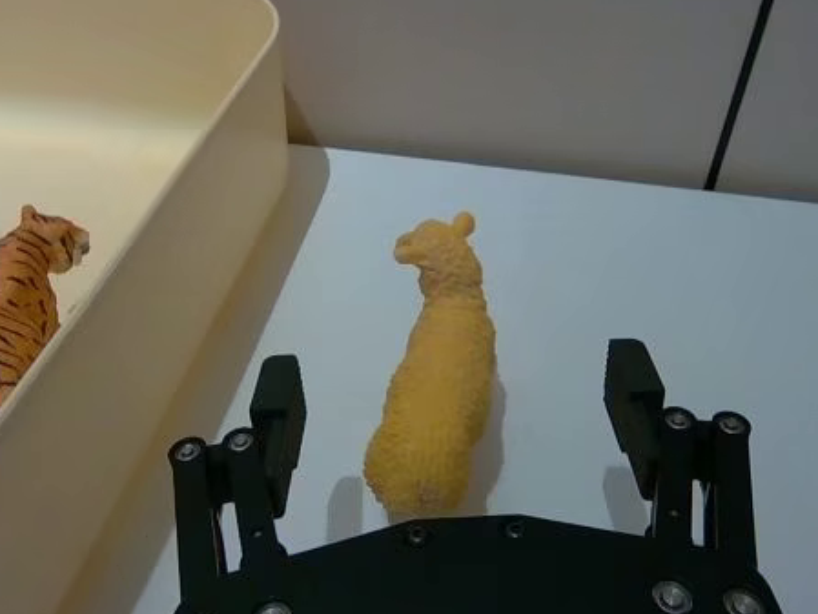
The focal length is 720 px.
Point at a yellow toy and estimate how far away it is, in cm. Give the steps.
Location: (430, 328)
Endpoints: (400, 362), (493, 375)
Size in pixels = sqrt((493 - 400)**2 + (375 - 362)**2) = 94 px
Real size ~ 2.6 cm
Distance = focal length * real size / size in pixels = 720 * 2.6 / 94 = 19.9 cm
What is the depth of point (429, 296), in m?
0.209
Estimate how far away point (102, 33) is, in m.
0.321
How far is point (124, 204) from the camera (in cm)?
31.6
